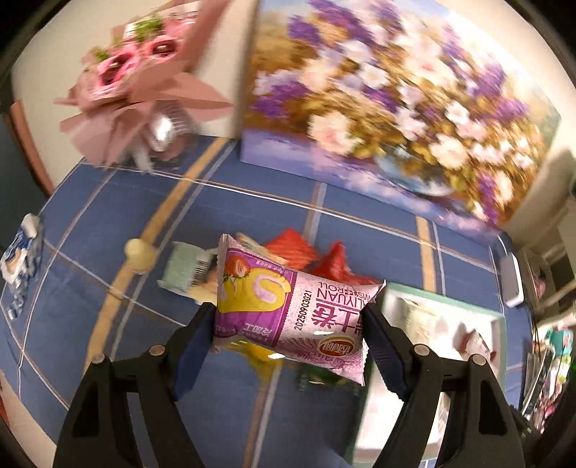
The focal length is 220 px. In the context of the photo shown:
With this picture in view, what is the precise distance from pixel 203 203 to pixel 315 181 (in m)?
0.20

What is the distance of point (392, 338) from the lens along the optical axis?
77 mm

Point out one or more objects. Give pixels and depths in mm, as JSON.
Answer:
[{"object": "pink swiss-roll packet", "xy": [288, 310], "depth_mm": 97}, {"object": "flower painting", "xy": [396, 108], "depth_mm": 257}, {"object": "mint packet", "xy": [184, 268], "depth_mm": 241}, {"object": "jelly cup", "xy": [139, 254], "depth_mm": 239}]

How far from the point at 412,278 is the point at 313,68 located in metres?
0.35

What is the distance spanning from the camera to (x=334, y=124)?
0.30 metres

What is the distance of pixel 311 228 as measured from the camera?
12.84 inches

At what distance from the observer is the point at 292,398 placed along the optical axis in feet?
0.66

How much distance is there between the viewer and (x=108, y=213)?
0.30 metres

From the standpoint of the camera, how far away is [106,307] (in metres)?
0.22

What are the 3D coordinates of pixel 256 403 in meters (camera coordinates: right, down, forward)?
(-0.033, 0.169, 0.195)

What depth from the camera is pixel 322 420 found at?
0.19 m

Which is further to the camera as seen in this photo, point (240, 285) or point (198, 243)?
point (198, 243)

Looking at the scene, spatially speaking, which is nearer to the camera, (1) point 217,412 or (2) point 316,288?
(2) point 316,288

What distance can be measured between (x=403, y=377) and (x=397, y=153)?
348 mm

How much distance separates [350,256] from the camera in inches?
12.12

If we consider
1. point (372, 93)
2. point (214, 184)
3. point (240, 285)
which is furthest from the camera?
point (214, 184)

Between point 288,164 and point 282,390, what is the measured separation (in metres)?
0.35

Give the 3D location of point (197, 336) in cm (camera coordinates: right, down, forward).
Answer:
(-3.7, 3.7, 8.1)
